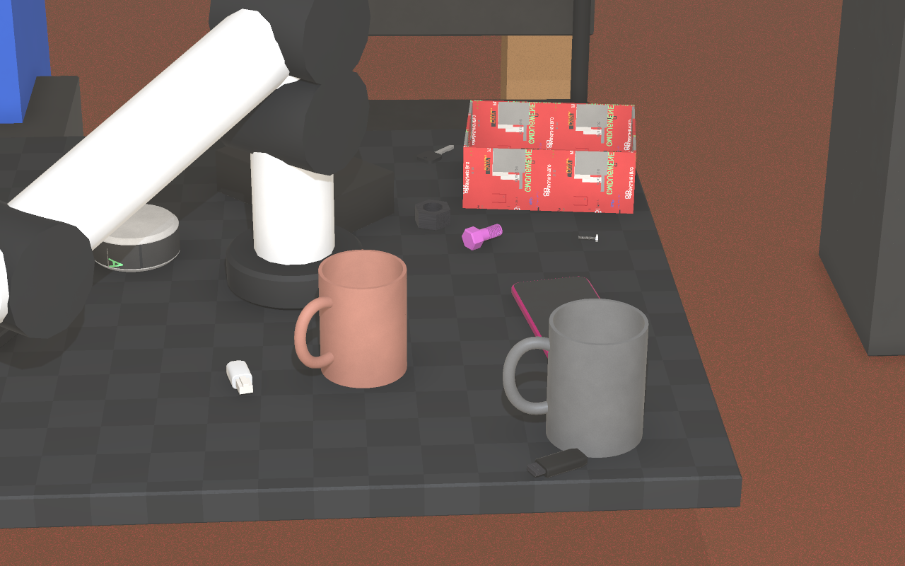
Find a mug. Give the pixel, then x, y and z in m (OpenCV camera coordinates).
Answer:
[590, 376], at (0.109, 0.074, 1.670)

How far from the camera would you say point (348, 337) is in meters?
1.780

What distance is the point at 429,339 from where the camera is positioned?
1.877m

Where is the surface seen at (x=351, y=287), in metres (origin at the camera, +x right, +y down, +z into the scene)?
(-0.084, 0.004, 1.760)

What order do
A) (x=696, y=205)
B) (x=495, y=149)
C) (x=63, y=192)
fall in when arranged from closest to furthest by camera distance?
(x=63, y=192) → (x=495, y=149) → (x=696, y=205)

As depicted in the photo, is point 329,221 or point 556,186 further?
point 556,186

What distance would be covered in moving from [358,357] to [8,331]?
321 millimetres

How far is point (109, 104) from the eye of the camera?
4.620 meters

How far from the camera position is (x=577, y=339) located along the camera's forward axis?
1737 millimetres

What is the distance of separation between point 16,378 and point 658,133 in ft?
9.298

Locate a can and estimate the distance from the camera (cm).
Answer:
(141,241), 197.6 cm

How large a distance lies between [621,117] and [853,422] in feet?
4.542

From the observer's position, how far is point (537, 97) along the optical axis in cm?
439.2

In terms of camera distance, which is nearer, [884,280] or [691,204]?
[884,280]

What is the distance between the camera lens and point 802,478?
3.285 metres

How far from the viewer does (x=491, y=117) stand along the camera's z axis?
2207 millimetres

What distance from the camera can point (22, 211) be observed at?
5.642 feet

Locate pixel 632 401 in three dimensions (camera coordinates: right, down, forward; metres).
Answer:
(0.144, 0.095, 1.692)

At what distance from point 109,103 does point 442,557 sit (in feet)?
6.164
